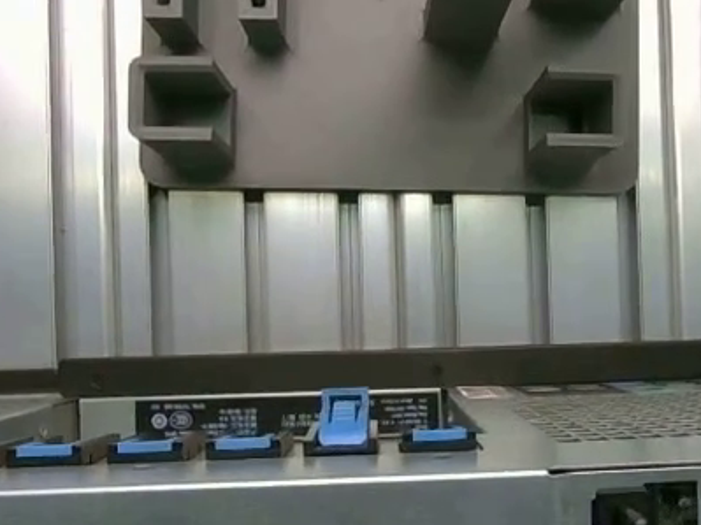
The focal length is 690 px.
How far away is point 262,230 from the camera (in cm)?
30.2

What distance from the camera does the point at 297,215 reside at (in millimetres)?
301

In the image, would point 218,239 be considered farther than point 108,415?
Yes

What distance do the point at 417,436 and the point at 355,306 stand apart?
0.504 ft

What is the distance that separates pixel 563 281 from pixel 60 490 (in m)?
0.223

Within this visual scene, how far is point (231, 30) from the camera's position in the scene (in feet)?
0.997

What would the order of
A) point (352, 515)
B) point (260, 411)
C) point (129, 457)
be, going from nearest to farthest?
point (352, 515), point (129, 457), point (260, 411)

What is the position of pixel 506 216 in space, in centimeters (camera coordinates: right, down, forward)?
(6.8, -2.0, 29.6)

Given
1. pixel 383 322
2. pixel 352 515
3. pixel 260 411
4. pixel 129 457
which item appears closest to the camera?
pixel 352 515

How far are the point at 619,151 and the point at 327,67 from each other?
130 mm

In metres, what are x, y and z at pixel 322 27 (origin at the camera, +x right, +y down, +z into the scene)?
(-0.011, -0.099, 0.303)

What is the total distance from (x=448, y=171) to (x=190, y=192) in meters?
0.110

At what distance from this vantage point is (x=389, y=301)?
295 mm

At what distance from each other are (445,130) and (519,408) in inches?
5.31

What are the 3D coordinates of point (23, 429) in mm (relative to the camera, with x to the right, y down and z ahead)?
(-108, 56, 234)

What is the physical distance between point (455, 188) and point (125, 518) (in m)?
0.207

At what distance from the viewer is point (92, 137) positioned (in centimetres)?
30.8

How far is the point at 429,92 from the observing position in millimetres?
299

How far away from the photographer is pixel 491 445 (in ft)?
0.485

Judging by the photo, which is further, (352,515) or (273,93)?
(273,93)

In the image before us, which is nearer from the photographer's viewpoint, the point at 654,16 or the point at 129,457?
the point at 129,457

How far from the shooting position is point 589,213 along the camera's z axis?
295 mm

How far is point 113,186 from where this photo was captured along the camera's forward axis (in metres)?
0.306
